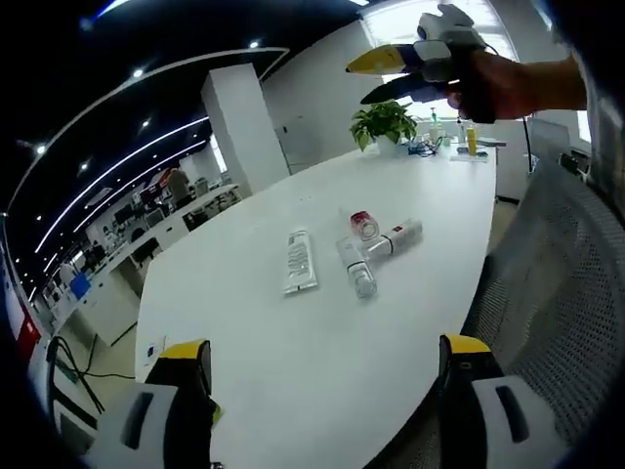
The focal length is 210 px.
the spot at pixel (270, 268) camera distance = 0.398 meters
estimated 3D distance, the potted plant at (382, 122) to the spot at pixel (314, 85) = 2.419 meters
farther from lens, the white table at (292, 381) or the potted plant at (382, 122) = The potted plant
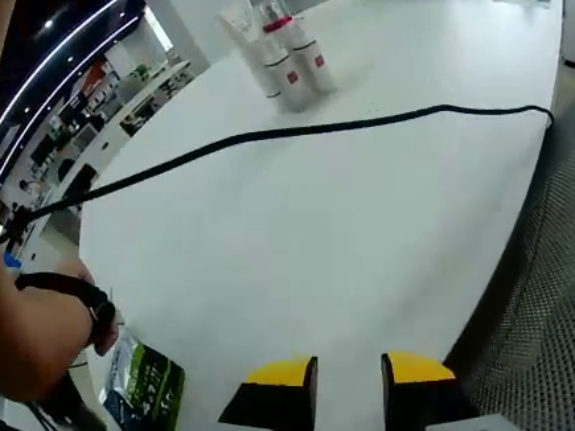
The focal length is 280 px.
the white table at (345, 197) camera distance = 0.236 meters
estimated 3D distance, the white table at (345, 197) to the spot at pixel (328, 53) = 0.410 meters
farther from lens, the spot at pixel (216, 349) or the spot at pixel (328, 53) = The spot at pixel (328, 53)
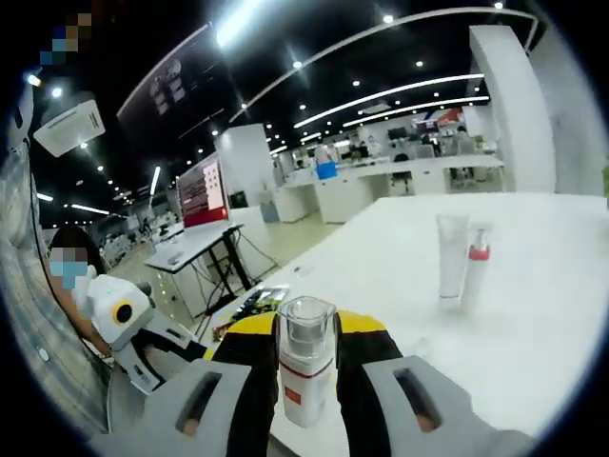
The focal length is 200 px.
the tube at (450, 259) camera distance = 0.254 meters
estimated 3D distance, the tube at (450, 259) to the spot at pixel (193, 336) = 0.370 meters
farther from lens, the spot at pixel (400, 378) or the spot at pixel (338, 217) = The spot at pixel (338, 217)
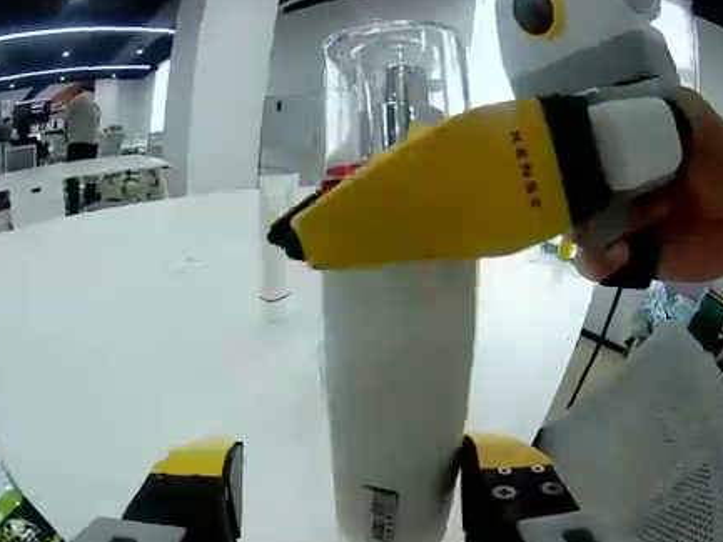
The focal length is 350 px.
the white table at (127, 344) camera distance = 0.339 meters
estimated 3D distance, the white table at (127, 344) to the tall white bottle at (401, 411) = 0.386 meters
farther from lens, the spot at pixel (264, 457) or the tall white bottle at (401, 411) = The spot at pixel (264, 457)
